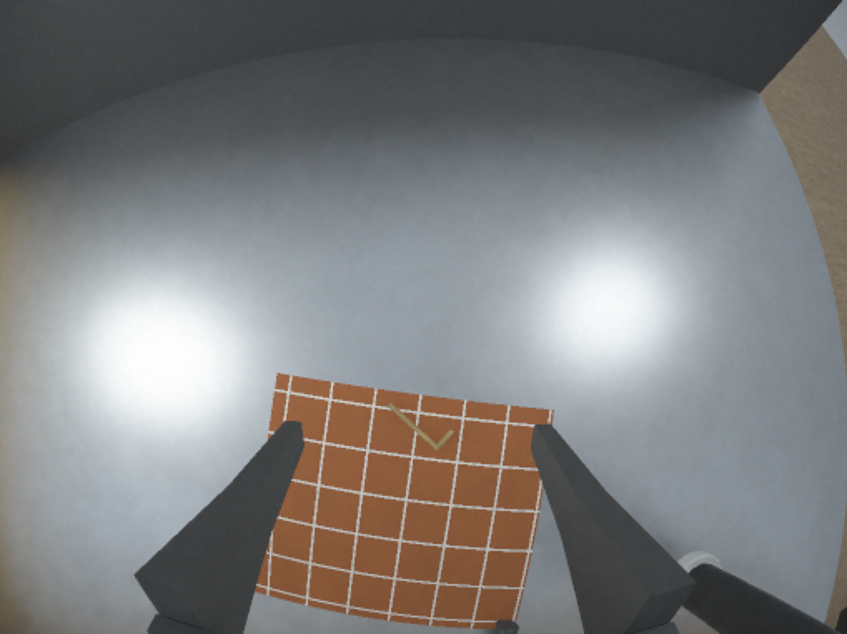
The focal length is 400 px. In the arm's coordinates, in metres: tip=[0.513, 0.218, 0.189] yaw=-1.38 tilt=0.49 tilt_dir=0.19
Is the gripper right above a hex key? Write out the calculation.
Hex key: pixel (423, 435)
Where the gripper would land: (418, 415)
Gap right in the image ≈ 0.006 m
Gap up in the image ≈ -0.021 m
Image right, in the arm's axes = (cos(yaw), sin(yaw)) = (cos(-1.38), sin(-1.38)) = (0.190, -0.982)
Image up, in the arm's axes = (-sin(yaw), cos(yaw)) = (0.982, 0.190)
Move = gap right × image right + gap up × image up = 0.006 × (0.190, -0.982) + (-0.021) × (0.982, 0.190) = (-0.019, -0.010) m
Target = tip + move = (0.513, 0.218) + (-0.019, -0.010) = (0.494, 0.208) m
Distance to move = √((-0.019)² + (-0.010)²) = 0.021 m
Lined up (within 0.02 m)? 0.021 ≥ 0.02, so no
